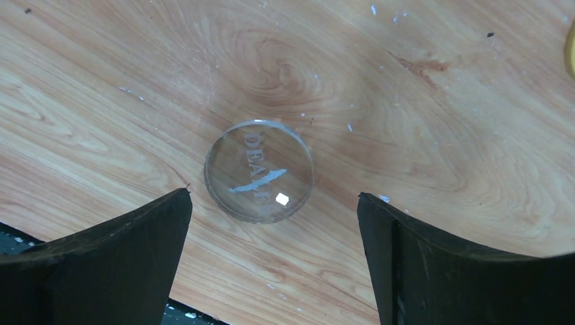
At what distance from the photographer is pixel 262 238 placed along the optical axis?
176mm

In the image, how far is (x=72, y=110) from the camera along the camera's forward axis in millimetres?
150

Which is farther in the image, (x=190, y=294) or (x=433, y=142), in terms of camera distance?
(x=190, y=294)

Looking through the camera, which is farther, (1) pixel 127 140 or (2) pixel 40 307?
(1) pixel 127 140

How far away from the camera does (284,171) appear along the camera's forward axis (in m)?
0.159

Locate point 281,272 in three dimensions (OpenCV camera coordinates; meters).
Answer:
(-0.002, 0.071, 0.185)

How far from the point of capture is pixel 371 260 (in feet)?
0.405

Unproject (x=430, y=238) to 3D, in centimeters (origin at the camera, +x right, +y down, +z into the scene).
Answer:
(4.2, 2.3, 8.4)

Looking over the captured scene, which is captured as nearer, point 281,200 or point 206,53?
point 206,53

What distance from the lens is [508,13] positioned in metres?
0.127

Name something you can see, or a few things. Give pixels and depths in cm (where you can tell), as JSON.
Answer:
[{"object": "clear dealer button", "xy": [258, 171]}, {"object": "table", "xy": [441, 101], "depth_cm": 14.2}]

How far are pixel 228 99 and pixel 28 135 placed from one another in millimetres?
113

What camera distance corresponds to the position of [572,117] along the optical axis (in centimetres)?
14.3

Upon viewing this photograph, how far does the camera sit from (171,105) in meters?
0.148

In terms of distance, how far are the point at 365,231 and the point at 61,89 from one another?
0.544 feet

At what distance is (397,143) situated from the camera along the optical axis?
0.495 feet

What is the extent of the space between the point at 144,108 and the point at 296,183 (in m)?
0.089

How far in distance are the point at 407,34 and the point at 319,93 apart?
47 millimetres
